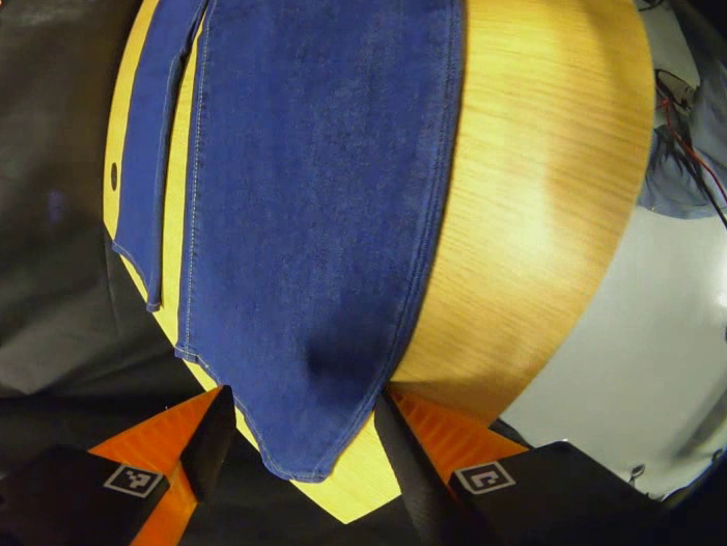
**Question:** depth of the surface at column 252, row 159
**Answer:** 6.5 in

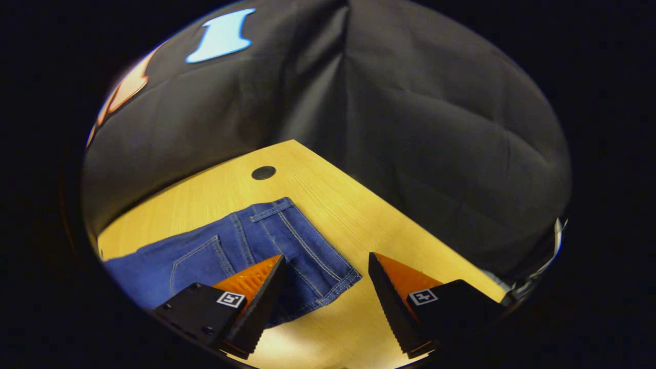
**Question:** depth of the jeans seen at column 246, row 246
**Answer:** 7.1 in

